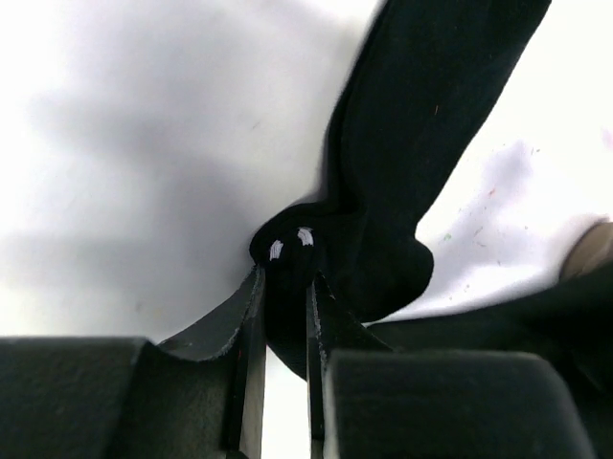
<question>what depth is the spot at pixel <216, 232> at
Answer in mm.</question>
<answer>about 138 millimeters</answer>
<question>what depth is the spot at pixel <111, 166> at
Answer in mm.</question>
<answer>about 109 millimeters</answer>
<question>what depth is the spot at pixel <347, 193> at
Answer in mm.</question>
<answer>about 157 millimeters</answer>
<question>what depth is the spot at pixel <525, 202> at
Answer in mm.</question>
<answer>about 251 millimeters</answer>
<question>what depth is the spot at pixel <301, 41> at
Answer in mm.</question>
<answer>about 120 millimeters</answer>
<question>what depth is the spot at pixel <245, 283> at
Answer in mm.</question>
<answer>about 122 millimeters</answer>
